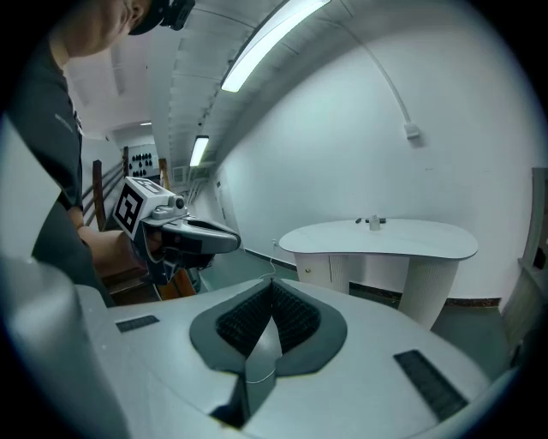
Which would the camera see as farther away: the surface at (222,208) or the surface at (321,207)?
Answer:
surface at (222,208)
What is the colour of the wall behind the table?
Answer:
White or pale grey
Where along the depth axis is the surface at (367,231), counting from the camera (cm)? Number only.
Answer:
71.8
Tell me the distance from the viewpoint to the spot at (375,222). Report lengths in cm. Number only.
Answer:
68.0
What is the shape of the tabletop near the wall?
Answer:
The tabletop is elongated with rounded ends.
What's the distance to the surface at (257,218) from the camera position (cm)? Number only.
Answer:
217.9
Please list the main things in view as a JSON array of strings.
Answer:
["person", "hand-held device with a black and white square marker", "table", "ceiling lights", "wall", "gripper jaws", "floor"]
